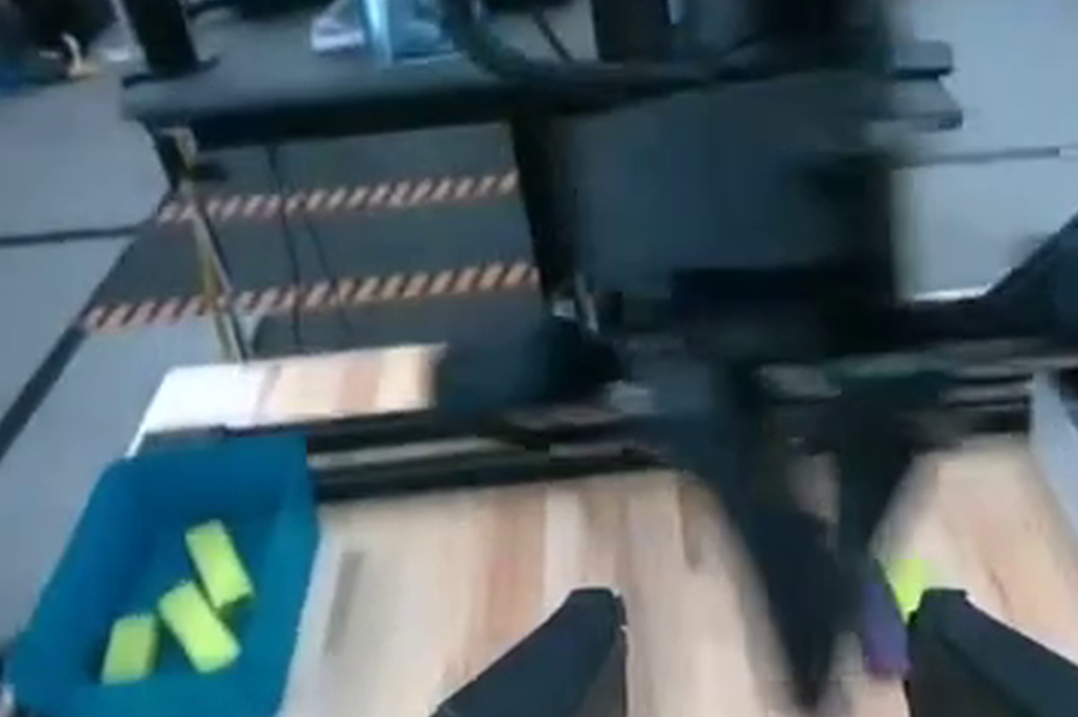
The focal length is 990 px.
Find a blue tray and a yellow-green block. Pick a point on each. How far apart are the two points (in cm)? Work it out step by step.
Blue tray: at (235, 481), depth ≈ 64.0 cm
Yellow-green block: at (208, 542), depth ≈ 63.1 cm
Offset in the image plane ≈ 4.1 cm
Depth offset = 64.0 − 63.1 = 0.9 cm
Straight-line distance = √(offset in the image plane² + depth offset²) = √(4.1² + 0.9²) = 4.2 cm
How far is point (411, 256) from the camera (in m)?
2.491
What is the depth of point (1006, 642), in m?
0.090
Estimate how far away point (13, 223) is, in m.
2.949
